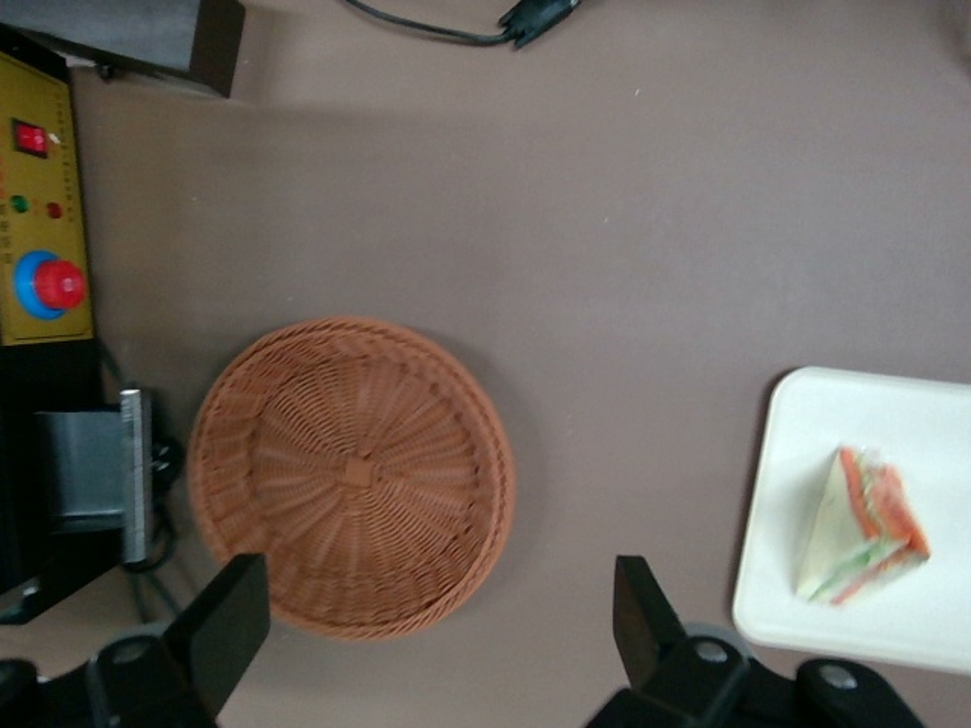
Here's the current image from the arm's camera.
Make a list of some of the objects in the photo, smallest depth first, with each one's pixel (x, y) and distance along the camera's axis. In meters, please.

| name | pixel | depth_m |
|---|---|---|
| sandwich | [865, 536] | 0.454 |
| yellow control box | [44, 288] | 0.484 |
| brown wicker basket | [370, 470] | 0.551 |
| white square plate | [923, 619] | 0.554 |

